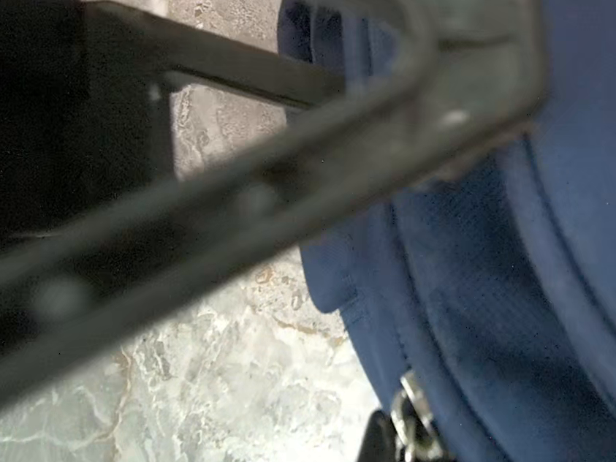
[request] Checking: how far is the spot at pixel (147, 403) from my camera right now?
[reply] 0.247 metres
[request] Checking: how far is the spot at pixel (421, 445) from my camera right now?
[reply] 0.081 metres
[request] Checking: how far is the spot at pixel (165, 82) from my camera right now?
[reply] 0.106 metres
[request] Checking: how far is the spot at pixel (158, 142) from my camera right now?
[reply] 0.106 metres
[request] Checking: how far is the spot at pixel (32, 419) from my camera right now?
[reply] 0.278 metres
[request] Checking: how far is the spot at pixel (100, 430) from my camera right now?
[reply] 0.256 metres
